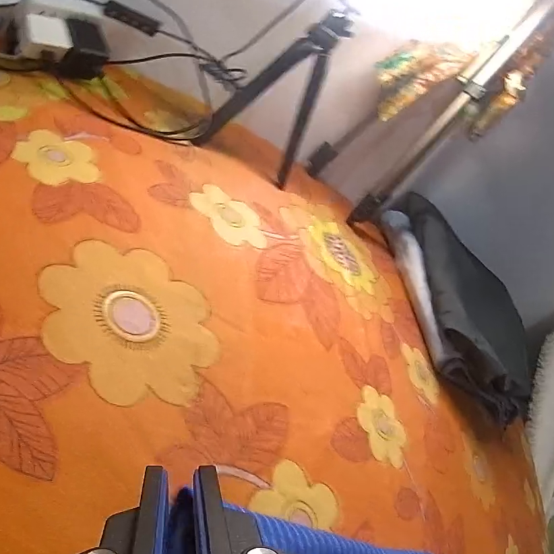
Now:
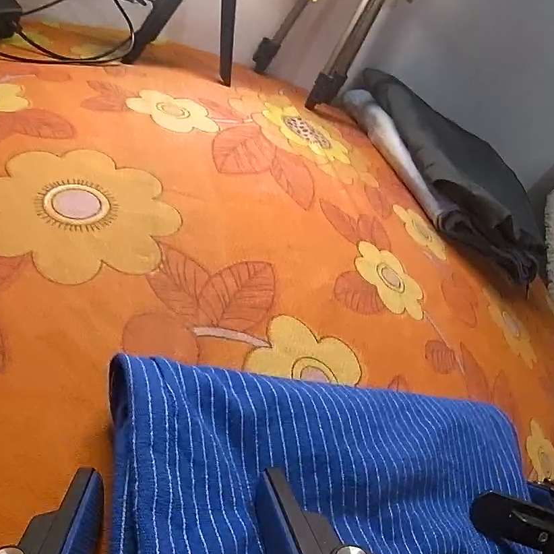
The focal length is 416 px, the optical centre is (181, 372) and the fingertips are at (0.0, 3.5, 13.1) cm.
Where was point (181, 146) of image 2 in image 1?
[230, 262]
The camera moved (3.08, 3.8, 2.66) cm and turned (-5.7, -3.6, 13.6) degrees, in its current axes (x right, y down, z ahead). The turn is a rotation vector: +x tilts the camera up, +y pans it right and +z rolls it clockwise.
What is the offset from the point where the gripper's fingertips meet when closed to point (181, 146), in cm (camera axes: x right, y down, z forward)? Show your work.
Match in image 1: (230, 262)
Lens distortion: too large to triangulate
Estimated depth ≈ 25.2 cm
Right of the camera ≈ 0.0 cm
Down from the camera ≈ -15.3 cm
From the fingertips = (right, down, depth) - fingertips = (0.0, -15.3, 25.2) - (0.0, 3.5, 13.1) = (0.0, -18.8, 12.1) cm
Would closing now pinch that exact spot? no
